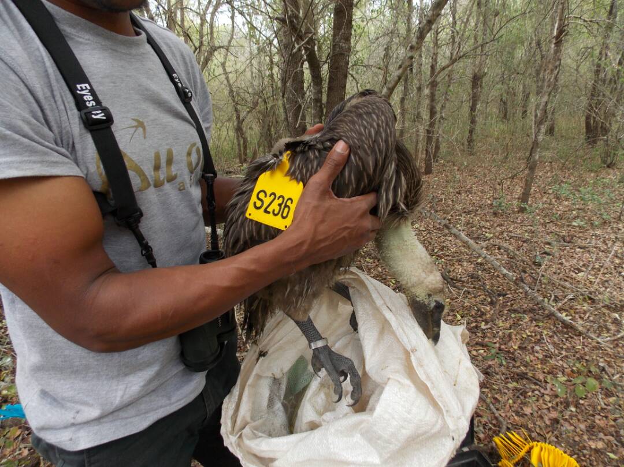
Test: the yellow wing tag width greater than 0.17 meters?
No.

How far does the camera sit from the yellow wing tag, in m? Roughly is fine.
0.73

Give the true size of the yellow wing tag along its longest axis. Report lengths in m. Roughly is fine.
0.13

